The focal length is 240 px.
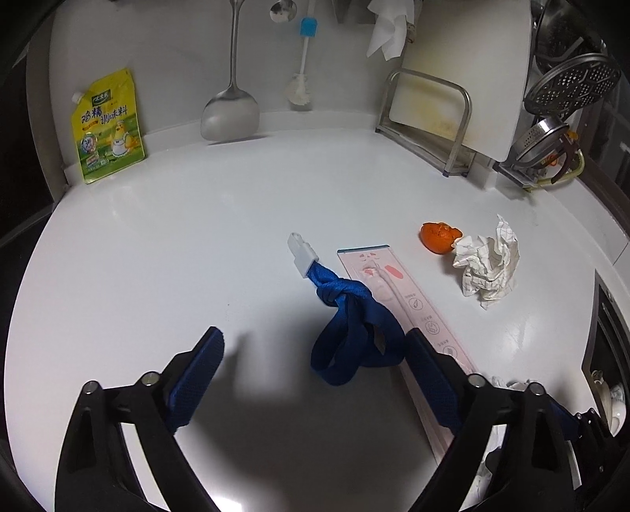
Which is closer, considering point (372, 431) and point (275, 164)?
point (372, 431)

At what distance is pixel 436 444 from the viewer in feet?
0.34

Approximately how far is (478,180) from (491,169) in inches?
1.57

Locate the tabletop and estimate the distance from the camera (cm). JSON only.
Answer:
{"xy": [158, 256], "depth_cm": 17.8}

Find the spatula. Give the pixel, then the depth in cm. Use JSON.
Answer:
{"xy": [230, 110], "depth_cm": 29.3}

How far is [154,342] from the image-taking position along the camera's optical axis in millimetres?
129

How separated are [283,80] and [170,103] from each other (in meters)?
0.20

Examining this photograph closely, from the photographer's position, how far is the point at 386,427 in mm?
112

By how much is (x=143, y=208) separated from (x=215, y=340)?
0.22 meters

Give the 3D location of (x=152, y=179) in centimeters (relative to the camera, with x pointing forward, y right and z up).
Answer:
(26.7, -22.8, 11.9)

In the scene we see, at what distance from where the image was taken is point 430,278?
196mm

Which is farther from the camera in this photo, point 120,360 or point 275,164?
point 275,164

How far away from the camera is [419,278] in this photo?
0.20m

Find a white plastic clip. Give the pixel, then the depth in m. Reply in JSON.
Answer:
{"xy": [302, 252], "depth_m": 0.186}

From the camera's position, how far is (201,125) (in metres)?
0.30

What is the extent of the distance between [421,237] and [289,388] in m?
0.18

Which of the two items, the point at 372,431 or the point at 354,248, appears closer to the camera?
the point at 372,431

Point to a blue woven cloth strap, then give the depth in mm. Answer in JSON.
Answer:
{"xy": [354, 327], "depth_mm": 119}

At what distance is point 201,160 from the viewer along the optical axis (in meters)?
0.31

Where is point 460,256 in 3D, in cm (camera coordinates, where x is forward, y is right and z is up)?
(17.3, 11.9, 0.6)

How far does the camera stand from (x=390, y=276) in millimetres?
192
